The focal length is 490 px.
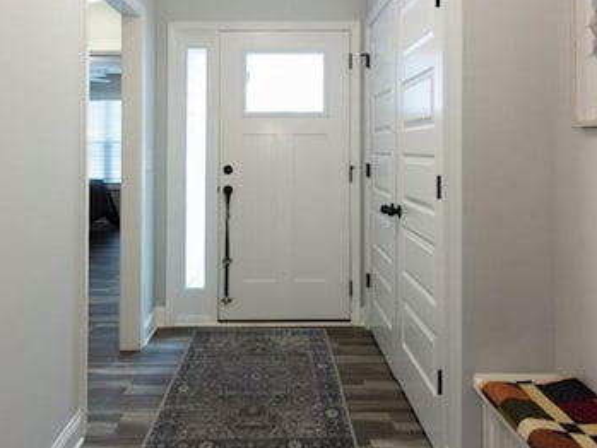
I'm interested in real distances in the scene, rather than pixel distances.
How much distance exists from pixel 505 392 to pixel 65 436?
1.65 meters

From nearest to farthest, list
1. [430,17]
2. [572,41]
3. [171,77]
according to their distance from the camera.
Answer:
[572,41], [430,17], [171,77]

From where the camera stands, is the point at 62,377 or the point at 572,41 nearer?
the point at 572,41

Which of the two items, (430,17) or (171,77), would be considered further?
(171,77)

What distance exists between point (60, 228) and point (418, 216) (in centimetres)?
147

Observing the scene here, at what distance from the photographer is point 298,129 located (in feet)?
11.3

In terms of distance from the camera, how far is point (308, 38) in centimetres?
337

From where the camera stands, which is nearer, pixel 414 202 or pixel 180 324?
pixel 414 202

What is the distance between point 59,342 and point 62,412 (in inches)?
11.2

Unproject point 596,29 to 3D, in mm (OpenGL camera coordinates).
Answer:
(870, 570, -1393)

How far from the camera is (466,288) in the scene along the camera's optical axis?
1.68 metres

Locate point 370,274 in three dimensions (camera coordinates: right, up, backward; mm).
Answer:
(489, -331, -3390)

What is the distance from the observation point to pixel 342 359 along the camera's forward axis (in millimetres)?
2995

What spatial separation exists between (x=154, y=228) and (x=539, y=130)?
257 cm

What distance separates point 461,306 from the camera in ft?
5.57

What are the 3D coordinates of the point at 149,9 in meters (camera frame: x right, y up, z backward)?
(-0.98, 1.42, -3.12)

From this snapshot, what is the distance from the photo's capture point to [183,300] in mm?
3566

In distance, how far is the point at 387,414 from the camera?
7.85 ft

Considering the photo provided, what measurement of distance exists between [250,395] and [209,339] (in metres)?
0.85

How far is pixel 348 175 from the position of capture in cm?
347

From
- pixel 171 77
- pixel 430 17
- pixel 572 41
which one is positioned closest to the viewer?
pixel 572 41

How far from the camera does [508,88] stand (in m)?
1.62

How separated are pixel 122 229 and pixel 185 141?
0.78 m
